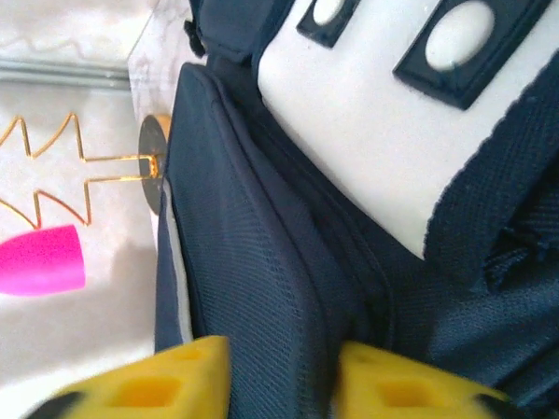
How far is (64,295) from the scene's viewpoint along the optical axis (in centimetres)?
64.4

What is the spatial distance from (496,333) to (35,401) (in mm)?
746

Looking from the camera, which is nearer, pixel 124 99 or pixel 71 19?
pixel 71 19

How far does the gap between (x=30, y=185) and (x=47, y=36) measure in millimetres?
247

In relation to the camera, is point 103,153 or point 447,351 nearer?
point 447,351

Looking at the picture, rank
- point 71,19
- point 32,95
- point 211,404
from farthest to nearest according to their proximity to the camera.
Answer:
point 32,95 > point 71,19 > point 211,404

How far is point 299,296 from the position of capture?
3.50 inches

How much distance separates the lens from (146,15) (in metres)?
0.55

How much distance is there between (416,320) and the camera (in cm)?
9.8

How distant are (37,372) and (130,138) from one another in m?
0.45

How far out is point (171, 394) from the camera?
0.07m

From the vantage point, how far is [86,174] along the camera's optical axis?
2.258 feet

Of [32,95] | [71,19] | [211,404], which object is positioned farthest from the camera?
[32,95]

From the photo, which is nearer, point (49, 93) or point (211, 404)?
point (211, 404)

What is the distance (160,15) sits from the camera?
1.693 ft

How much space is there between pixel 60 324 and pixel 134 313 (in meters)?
0.13

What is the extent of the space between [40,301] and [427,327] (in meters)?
0.70

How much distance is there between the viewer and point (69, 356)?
0.64m

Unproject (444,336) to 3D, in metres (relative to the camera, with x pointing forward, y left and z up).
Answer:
(0.094, -0.043, -0.033)

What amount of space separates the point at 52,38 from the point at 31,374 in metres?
0.55

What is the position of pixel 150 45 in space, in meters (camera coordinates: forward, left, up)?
(0.567, 0.199, 0.254)

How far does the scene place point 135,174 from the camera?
739mm

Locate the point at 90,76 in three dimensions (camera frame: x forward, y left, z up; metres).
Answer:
(0.686, 0.356, 0.250)
